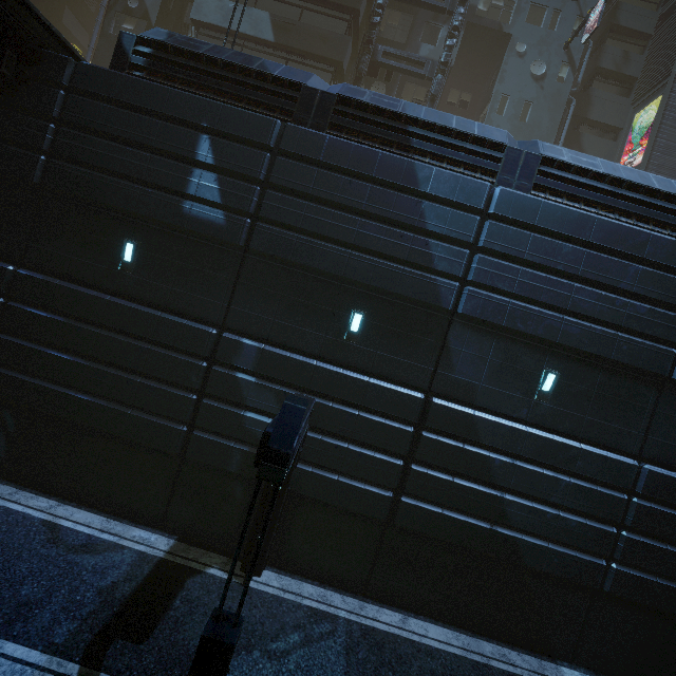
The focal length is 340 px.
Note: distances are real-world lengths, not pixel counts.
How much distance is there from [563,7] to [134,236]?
2931cm

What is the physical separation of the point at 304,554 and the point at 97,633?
4.76 meters

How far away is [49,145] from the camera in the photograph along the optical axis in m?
9.39

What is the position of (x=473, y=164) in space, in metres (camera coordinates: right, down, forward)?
(3.82, -4.89, 9.51)

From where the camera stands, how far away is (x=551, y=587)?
933 cm

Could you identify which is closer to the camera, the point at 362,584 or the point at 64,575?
the point at 64,575

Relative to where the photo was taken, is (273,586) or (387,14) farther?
(387,14)

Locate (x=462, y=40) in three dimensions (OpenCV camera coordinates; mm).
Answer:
(8388, -20095, 22844)

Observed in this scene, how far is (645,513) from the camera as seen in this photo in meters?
9.05

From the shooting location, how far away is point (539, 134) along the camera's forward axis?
21406 mm

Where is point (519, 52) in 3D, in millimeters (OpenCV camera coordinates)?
(11431, -18029, 21328)

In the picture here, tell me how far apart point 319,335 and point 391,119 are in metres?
6.53

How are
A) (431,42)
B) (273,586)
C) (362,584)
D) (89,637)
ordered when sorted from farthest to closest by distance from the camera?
1. (431,42)
2. (362,584)
3. (273,586)
4. (89,637)

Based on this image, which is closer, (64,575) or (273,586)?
(64,575)

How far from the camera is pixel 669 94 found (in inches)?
778

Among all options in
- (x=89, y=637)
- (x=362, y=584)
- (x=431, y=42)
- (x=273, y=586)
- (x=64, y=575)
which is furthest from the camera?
(x=431, y=42)

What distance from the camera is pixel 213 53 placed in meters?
9.84

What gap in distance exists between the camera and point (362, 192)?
914 cm

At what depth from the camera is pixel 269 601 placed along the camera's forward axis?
8.37 m

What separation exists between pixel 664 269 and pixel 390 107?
8757mm

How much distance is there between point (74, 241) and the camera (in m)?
9.54

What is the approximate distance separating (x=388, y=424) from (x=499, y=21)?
27.0m

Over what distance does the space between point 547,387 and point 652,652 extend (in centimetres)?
786
